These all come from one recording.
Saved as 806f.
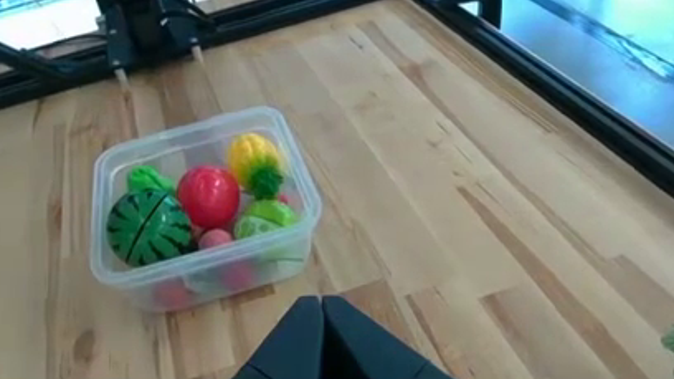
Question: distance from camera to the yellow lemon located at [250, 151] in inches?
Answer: Maybe 17.7 inches.

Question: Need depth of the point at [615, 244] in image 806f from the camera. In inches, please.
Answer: It's 16.5 inches away.

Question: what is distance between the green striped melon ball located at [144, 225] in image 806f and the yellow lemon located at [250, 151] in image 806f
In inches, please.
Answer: That's roughly 4.7 inches.

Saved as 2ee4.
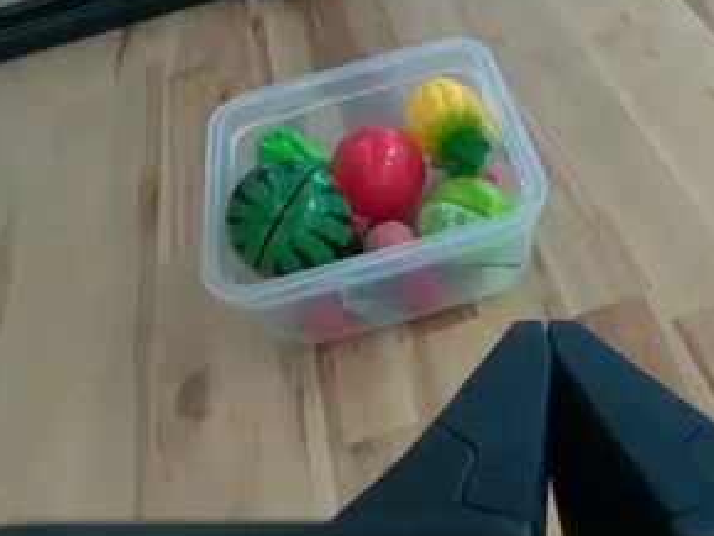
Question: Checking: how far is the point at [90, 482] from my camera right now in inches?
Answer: Depth: 16.0 inches.

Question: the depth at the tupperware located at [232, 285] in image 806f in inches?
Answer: 15.7 inches from the camera.

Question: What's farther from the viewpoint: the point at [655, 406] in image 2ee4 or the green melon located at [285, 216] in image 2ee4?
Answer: The green melon located at [285, 216] in image 2ee4 is farther.

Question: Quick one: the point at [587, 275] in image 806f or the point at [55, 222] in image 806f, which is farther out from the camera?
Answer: The point at [55, 222] in image 806f is further.

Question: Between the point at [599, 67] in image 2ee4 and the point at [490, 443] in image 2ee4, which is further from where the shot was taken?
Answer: The point at [599, 67] in image 2ee4 lies farther out.

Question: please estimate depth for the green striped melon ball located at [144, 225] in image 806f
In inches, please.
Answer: The green striped melon ball located at [144, 225] in image 806f sits about 14.5 inches away.

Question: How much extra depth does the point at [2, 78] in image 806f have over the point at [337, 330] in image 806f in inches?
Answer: Around 23.9 inches deeper.

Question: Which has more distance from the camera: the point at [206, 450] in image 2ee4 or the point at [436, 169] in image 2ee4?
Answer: Looks like the point at [436, 169] in image 2ee4.

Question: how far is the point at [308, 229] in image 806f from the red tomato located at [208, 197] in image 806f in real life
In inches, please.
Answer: Somewhere around 3.8 inches.

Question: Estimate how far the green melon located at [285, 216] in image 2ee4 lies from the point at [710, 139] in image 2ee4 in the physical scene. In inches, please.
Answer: I get 10.0 inches.

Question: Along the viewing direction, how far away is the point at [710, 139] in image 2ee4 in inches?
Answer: Depth: 17.7 inches.

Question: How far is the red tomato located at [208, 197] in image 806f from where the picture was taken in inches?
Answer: 16.7 inches, roughly.

